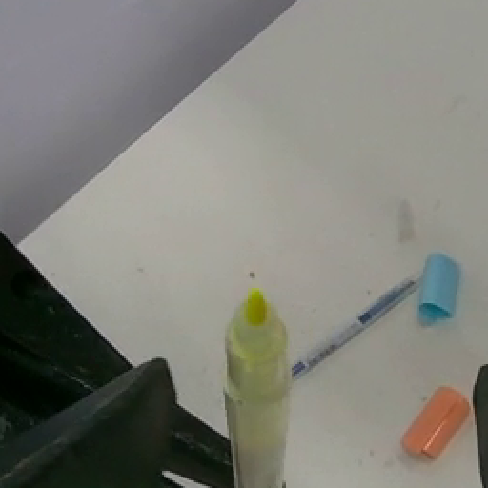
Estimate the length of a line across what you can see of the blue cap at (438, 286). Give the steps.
Physical size ≈ 4.3 cm
Edge pixels: (434, 320), (443, 256)
Size in pixels = √((443 − 434)² + (320 − 256)²) = 65 px
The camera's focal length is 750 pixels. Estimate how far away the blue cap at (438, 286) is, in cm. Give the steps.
Depth = focal length × physical size ÷ size in pixels = 750 × 4.3 ÷ 65 = 49.6 cm
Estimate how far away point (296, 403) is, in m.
0.50
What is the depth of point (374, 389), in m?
0.48
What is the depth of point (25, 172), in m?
0.75
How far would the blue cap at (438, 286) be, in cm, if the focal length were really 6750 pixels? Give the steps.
Depth = focal length × physical size ÷ size in pixels = 6750 × 4.3 ÷ 65 = 446.5 cm
